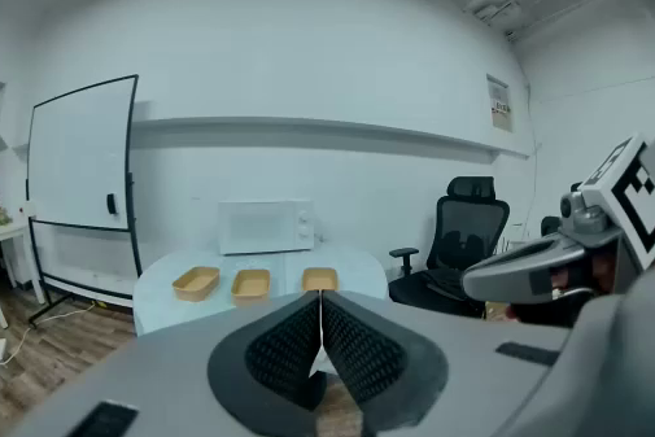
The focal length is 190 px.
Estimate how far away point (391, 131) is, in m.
1.361
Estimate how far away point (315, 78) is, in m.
1.121
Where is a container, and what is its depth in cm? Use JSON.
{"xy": [200, 280], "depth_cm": 60.4}
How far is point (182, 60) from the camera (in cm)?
96.1
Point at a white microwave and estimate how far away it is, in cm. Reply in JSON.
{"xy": [249, 226], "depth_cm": 86.9}
